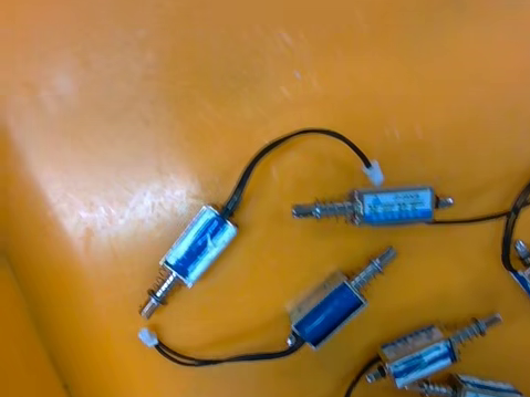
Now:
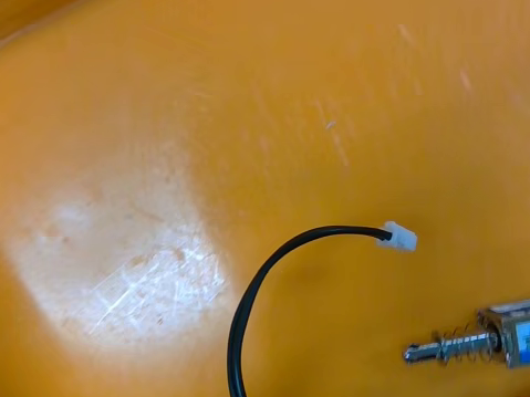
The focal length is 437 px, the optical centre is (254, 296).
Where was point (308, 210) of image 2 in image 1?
[240, 100]
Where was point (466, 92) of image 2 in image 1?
[362, 28]
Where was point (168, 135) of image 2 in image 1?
[145, 26]
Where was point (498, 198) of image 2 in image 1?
[374, 111]
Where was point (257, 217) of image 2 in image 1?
[204, 99]
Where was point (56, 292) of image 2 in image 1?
[51, 136]
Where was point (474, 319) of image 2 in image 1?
[346, 196]
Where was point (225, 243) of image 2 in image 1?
[179, 116]
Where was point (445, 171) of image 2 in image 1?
[340, 85]
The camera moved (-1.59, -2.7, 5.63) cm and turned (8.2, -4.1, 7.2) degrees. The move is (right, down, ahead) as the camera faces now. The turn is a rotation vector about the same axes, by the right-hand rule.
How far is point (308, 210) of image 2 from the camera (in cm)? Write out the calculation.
In image 1: (240, 100)
Lens distortion: small
Without the rotation = (240, 100) rotated by (-8.2, 4.1, -7.2) degrees = (252, 172)
Parallax in x = 252 − 308 = -56 px
Pixels from centre = 252 − 254 = -2 px
Depth = (focal length × move right − pixels from centre × move ahead) ÷ parallax = (437 × (-1.59) − (-2) × 5.63) ÷ (-56) = (-694.83 − (-11.26)) ÷ (-56) = -683.57 ÷ (-56) = 12.2 cm
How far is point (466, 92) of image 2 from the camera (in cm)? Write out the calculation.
In image 1: (362, 28)
Lens distortion: small
Without the rotation = (362, 28) rotated by (-8.2, 4.1, -7.2) degrees = (357, 92)
Parallax in x = 357 − 466 = -109 px
Pixels from centre = 357 − 254 = 103 px
Depth = (focal length × move right − pixels from centre × move ahead) ÷ parallax = (437 × (-1.59) − 103 × 5.63) ÷ (-109) = (-694.83 − 579.89) ÷ (-109) = -1274.72 ÷ (-109) = 11.7 cm
